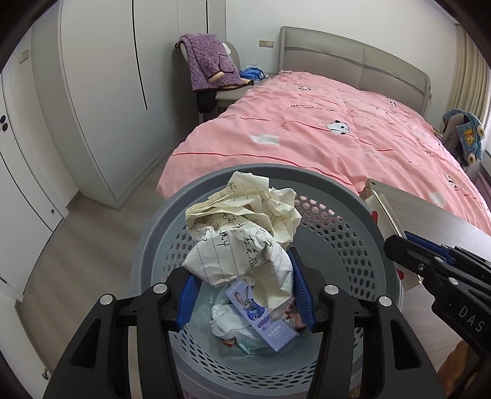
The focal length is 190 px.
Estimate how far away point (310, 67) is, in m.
1.516
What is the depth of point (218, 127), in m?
0.539
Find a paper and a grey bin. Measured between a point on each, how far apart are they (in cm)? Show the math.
Paper: pixel (239, 229), depth ≈ 9.1 cm
Grey bin: pixel (338, 238), depth ≈ 23.8 cm
Gap across the image ≈ 13.4 cm
Depth gap = 23.8 - 9.1 = 14.7 cm
Distance = √(gap across the image² + depth gap²) = √(13.4² + 14.7²) = 19.9 cm
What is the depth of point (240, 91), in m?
1.174
